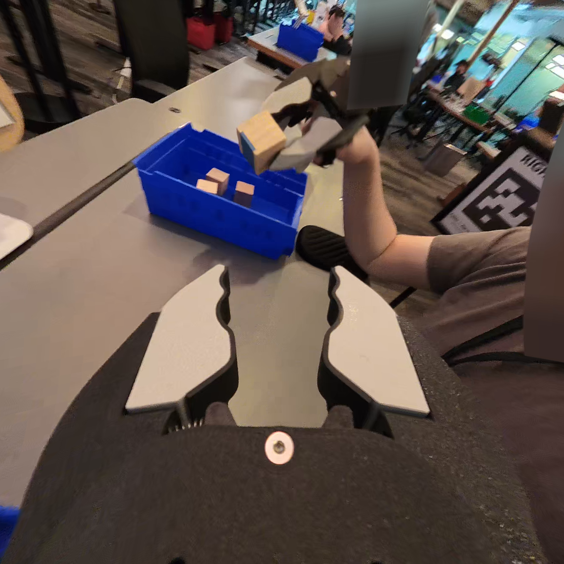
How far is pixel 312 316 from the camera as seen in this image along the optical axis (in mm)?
440

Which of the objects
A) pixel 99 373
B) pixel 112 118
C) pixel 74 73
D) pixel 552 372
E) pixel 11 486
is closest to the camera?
pixel 99 373

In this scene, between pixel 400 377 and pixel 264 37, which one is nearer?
pixel 400 377

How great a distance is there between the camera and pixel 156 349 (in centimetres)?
7.5

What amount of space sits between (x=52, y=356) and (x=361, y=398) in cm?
36.4

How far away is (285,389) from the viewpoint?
0.344 meters

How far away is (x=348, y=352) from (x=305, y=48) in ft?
7.284

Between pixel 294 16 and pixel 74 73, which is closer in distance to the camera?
pixel 74 73

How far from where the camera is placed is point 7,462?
0.721 ft

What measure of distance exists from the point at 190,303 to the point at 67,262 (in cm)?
37.5

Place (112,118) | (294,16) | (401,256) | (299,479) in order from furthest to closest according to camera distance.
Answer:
(294,16) → (112,118) → (401,256) → (299,479)

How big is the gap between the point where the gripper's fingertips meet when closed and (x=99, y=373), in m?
0.098

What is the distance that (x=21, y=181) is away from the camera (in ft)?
1.310

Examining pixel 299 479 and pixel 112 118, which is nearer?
pixel 299 479

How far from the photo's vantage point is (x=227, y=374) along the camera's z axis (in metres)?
0.070

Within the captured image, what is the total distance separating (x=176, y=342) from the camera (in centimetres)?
7.8

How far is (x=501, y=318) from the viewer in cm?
32.0

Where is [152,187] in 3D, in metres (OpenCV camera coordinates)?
(-0.219, -0.159, 0.400)

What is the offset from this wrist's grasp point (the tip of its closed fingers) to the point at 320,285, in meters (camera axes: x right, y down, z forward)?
(0.081, 0.015, 0.350)

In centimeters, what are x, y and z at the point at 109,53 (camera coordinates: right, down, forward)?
(-176.3, -233.4, 242.1)

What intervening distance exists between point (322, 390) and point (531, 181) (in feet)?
2.838

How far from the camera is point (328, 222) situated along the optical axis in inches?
25.72

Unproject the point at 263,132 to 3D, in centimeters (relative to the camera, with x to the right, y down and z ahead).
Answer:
(-2.0, -15.9, 25.1)

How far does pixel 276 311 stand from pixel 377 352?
34.5 centimetres

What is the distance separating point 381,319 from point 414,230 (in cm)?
270.0

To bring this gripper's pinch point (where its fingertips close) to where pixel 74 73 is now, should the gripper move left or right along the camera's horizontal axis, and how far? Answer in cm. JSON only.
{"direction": "left", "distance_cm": 174.0}

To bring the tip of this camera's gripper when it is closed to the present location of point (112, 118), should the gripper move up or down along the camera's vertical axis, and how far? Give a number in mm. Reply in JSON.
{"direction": "up", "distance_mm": 404}
